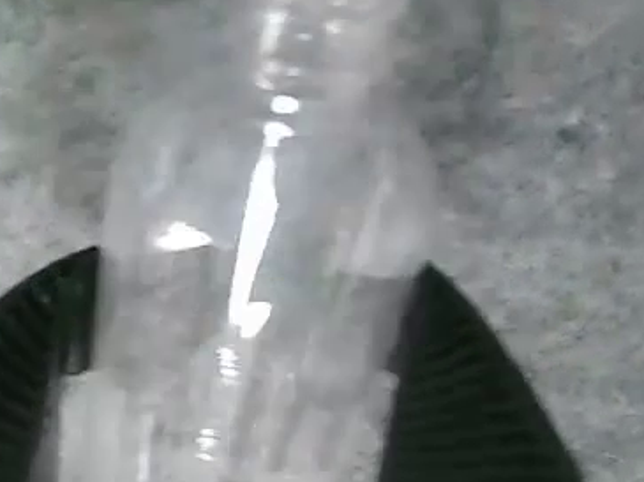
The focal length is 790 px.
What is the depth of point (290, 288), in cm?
12.3
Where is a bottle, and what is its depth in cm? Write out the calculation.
Pixel: (272, 207)
Edge pixels: (102, 237), (416, 269)
Size in the image = √((416 − 102)² + (269 − 237)²) = 316 px
Actual size ≈ 5.0 cm
Distance = focal length × actual size ÷ size in the image = 790 × 5.0 ÷ 316 = 12.5 cm
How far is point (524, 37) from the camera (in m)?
0.116
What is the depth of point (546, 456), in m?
0.089
